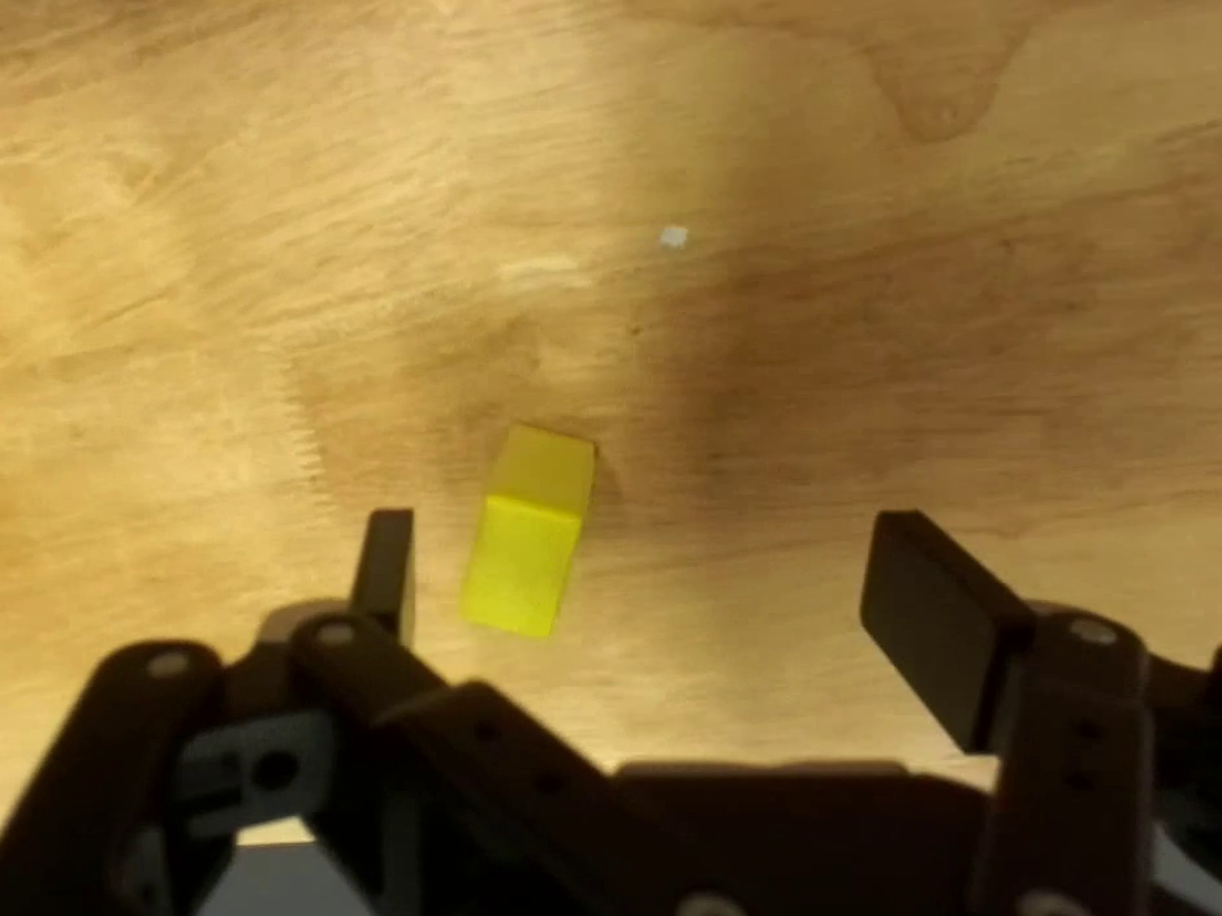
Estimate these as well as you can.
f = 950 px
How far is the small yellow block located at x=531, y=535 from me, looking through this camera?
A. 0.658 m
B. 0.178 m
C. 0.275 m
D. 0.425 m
B.
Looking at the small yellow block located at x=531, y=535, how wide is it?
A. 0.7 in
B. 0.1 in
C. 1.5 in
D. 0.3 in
A.
